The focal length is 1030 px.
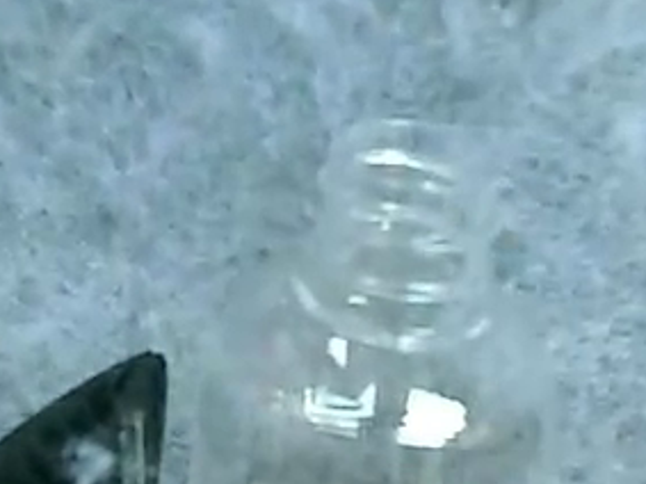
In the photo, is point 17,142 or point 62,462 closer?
point 62,462

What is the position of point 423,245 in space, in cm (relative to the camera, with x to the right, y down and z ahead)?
(1.2, 0.0, 12.9)

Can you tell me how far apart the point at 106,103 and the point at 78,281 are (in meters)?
0.026

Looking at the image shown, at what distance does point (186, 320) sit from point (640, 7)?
0.225 feet

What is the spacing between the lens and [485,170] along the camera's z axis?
0.127 metres

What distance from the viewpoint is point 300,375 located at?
0.437 feet

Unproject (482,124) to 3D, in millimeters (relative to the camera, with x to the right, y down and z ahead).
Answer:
(19, -14, 125)

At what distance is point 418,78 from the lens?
122 mm

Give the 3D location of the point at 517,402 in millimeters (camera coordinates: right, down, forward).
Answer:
(26, 21, 139)

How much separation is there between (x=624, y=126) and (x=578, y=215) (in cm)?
1.3

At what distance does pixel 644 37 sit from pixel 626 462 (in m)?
0.061

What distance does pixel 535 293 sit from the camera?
0.445 ft

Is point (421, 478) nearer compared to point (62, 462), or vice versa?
point (62, 462)

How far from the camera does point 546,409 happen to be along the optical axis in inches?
5.62

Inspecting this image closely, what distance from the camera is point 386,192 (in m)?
0.128

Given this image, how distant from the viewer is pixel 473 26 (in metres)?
0.119

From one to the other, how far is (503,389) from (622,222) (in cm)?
2.6

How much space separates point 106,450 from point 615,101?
0.231ft

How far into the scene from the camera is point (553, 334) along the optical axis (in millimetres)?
138

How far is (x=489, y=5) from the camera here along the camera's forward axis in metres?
0.118
